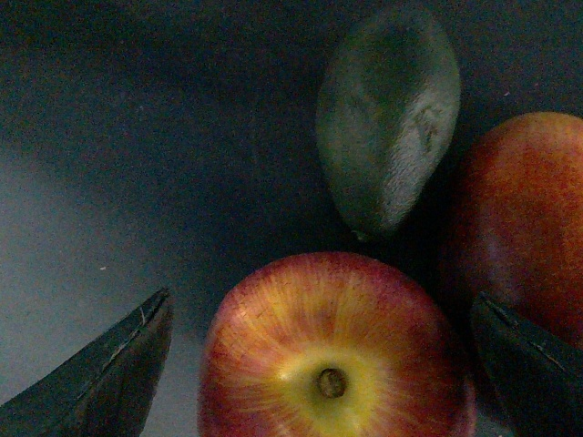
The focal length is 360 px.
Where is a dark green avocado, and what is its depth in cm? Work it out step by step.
Position in the image: (388, 118)
Endpoints: (316, 118), (453, 128)
Size in pixels = sqrt((453 - 316)^2 + (128 - 118)^2) = 137 px
Physical size ≈ 5.1 cm
Depth = focal length * physical size / size in pixels = 360 * 5.1 / 137 = 13.4 cm
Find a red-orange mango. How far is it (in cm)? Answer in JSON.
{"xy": [524, 209], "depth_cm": 11.5}
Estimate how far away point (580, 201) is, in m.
0.11
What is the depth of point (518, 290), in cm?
10.9
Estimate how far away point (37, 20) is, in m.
0.19
